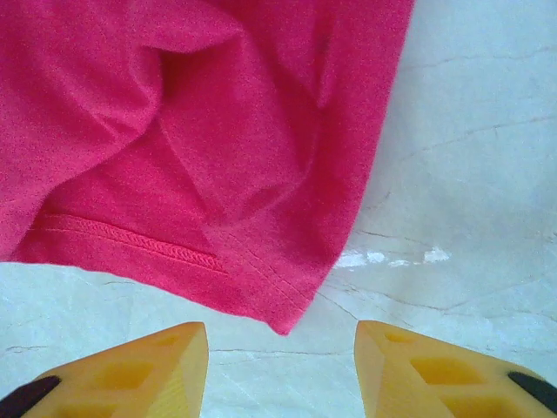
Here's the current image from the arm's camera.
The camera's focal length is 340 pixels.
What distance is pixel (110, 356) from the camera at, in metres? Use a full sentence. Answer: Pixel (110, 356) lies at roughly 0.072 m from the camera.
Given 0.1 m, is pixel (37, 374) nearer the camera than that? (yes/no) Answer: no
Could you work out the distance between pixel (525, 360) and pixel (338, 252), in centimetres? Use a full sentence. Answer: Measured in 3D, the distance from pixel (525, 360) to pixel (338, 252) is 8.2 cm.
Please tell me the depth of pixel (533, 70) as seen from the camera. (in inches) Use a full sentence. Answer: The depth of pixel (533, 70) is 3.9 in.
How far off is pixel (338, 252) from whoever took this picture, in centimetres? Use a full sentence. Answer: The estimated depth of pixel (338, 252) from the camera is 12.0 cm.
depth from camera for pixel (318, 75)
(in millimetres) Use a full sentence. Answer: The camera sees pixel (318, 75) at a depth of 109 mm.
